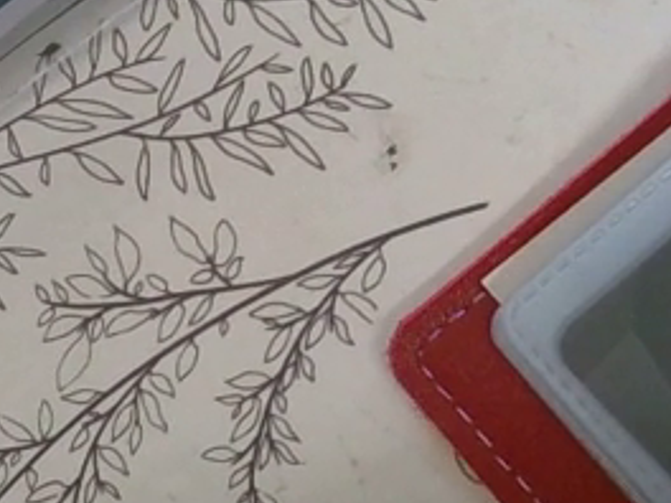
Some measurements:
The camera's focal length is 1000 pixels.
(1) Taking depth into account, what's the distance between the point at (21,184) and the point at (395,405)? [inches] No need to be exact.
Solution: Around 2 in.
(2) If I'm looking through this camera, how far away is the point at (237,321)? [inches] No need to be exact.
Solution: Around 5 in.
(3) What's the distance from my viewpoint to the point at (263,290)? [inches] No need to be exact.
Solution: Around 5 in.
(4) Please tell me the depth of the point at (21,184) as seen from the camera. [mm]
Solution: Around 120 mm.
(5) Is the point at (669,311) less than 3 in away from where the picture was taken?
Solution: No.
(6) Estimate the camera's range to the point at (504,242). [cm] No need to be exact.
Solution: Around 11 cm.
